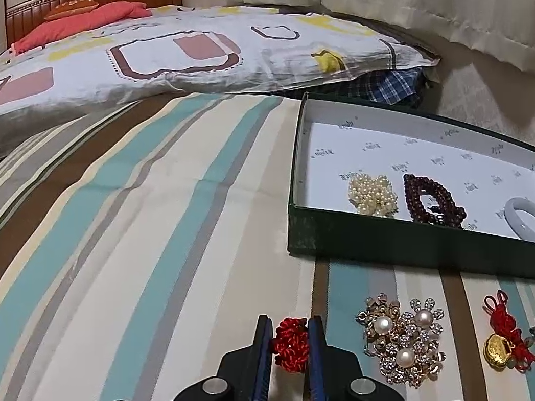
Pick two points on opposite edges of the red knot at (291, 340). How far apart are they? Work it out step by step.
Real size: about 2.2 cm
Edge pixels: (291, 317), (291, 373)
Size in the image = 373 - 317 = 56 px
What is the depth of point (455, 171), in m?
0.29
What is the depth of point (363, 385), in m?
0.07
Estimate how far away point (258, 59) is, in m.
0.57
